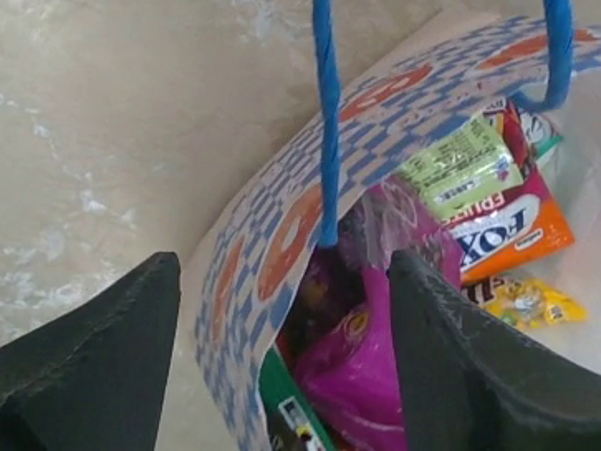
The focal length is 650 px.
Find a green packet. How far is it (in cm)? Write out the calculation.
Location: (467, 166)
Edge pixels: (423, 198), (505, 145)
Apparent span = sqrt((505 - 423)**2 + (198 - 145)**2) = 98 px
True span ~ 6.0 cm
Distance from the camera = focal length * true span / apparent span = 650 * 6.0 / 98 = 39.8 cm
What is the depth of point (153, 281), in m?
0.122
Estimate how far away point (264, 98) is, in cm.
43.1
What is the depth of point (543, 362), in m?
0.082
